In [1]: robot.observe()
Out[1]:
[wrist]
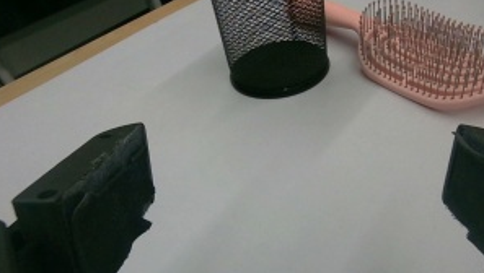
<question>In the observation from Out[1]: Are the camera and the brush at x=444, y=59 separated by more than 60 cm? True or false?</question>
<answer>false</answer>
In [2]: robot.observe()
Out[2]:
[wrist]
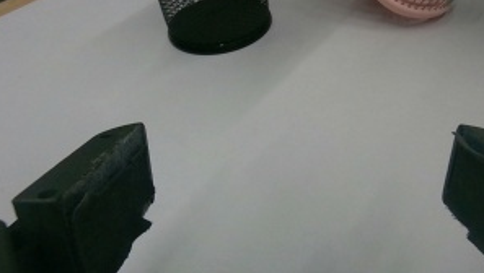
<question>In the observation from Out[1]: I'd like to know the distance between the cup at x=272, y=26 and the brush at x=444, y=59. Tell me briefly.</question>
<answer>12.1 cm</answer>
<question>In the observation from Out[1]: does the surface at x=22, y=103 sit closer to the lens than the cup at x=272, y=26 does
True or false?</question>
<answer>false</answer>
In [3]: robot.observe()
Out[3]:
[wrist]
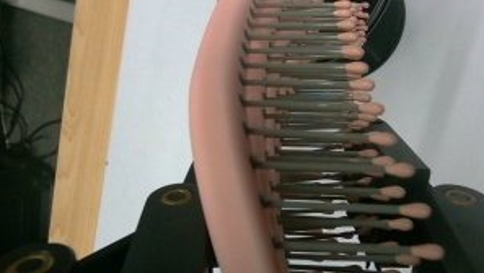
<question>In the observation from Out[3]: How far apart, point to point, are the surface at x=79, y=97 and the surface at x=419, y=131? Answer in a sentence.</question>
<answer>My estimate is 35.8 cm.</answer>
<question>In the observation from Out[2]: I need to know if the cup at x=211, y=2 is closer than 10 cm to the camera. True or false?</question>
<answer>false</answer>
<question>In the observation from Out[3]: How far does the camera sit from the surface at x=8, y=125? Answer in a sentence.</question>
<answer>I'd estimate 155.6 cm.</answer>
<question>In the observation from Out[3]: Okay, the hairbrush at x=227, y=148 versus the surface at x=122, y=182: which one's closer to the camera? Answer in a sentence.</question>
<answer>The hairbrush at x=227, y=148 is closest.</answer>
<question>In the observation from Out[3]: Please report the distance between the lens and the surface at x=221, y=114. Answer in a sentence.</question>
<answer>I'd say 6.8 cm.</answer>
